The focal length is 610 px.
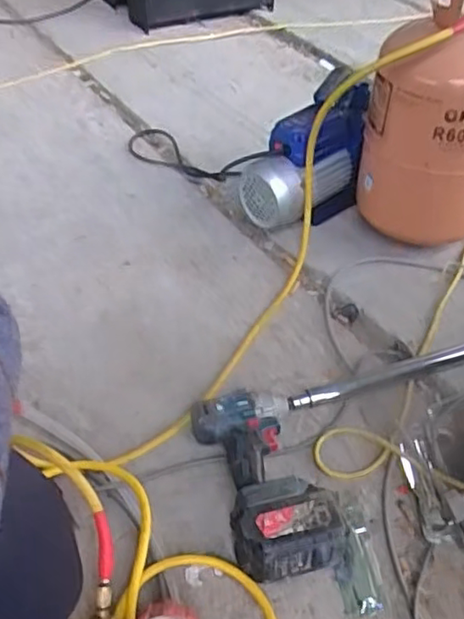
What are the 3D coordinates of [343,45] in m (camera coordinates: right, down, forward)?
(0.315, -0.712, 1.842)

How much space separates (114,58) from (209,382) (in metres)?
1.16

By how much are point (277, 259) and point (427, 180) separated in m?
0.28

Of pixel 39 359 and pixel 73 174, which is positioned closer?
pixel 39 359

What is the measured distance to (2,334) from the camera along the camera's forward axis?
224mm

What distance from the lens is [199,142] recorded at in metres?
1.55

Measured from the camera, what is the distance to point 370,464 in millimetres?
770

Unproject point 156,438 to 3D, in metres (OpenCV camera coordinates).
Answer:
(-0.102, 0.177, 0.813)

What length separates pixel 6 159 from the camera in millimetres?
1466

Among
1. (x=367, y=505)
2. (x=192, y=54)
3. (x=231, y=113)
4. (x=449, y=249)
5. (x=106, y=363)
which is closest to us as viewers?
(x=367, y=505)

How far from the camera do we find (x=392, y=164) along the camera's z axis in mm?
1012

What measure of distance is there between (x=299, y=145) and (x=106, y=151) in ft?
1.84

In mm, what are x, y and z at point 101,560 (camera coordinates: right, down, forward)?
(-133, 256, 594)

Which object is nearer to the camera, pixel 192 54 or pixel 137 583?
pixel 137 583

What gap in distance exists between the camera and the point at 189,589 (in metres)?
0.66

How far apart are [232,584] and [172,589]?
0.222ft

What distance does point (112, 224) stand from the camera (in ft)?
4.03

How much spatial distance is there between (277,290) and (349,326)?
0.15m

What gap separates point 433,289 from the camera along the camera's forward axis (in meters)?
1.01

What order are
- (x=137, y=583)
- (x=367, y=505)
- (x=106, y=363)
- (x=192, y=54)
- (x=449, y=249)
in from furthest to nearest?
(x=192, y=54) > (x=449, y=249) > (x=106, y=363) > (x=367, y=505) > (x=137, y=583)

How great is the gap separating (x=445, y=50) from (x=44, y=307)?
0.71m

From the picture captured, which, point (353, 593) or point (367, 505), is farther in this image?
point (367, 505)

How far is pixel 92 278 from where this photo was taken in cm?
109.8
